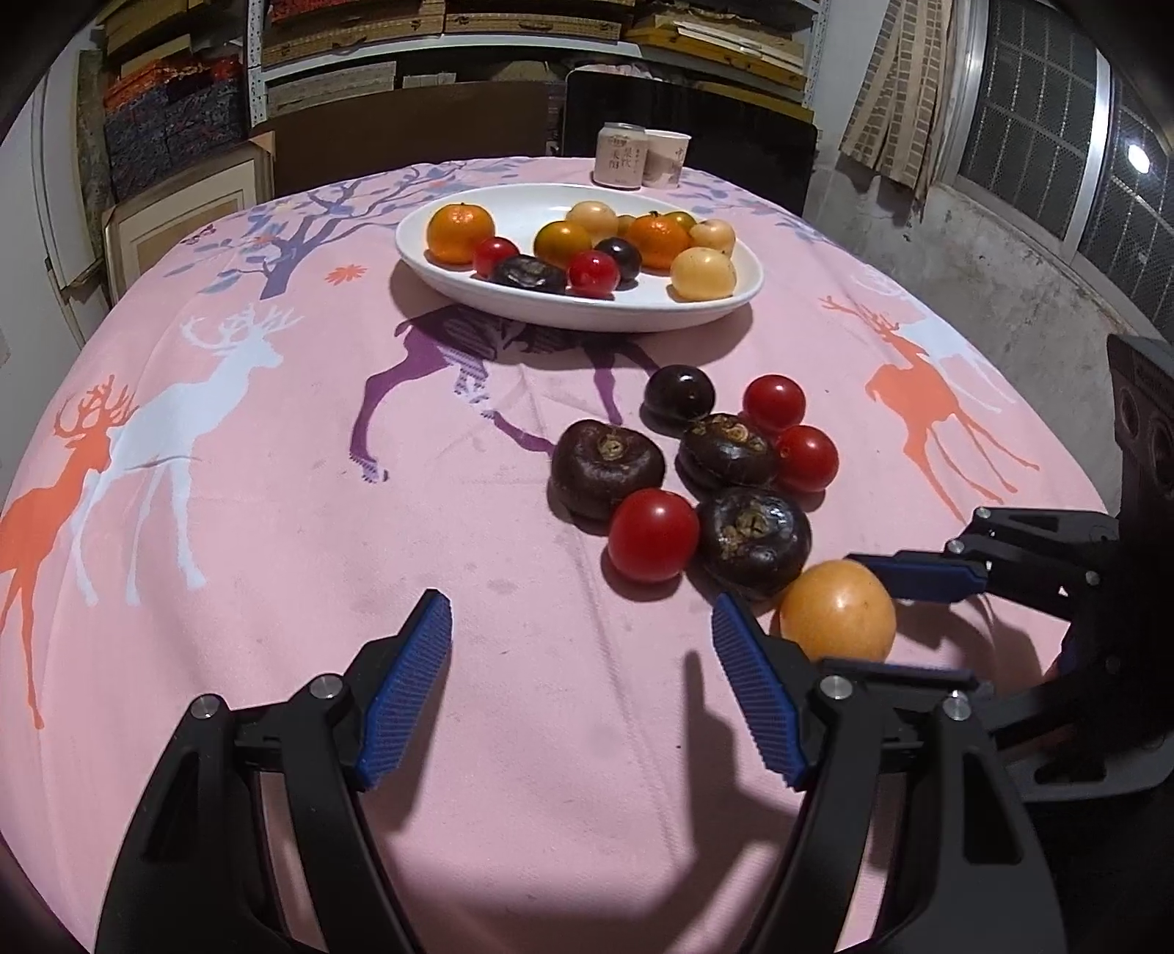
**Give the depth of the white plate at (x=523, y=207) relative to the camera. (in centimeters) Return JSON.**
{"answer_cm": 34.7}

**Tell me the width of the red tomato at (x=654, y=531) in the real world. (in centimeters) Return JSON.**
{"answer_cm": 2.8}

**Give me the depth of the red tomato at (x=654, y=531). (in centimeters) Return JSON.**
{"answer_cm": 13.4}

